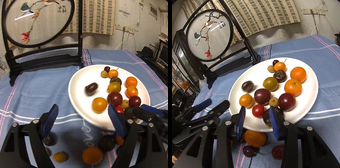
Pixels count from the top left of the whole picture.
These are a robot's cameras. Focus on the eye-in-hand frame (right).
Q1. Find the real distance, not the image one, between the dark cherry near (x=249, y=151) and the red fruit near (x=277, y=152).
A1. around 0.053 metres

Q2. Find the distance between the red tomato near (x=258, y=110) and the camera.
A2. around 0.161 metres

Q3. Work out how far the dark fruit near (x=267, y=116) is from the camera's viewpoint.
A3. around 0.137 metres

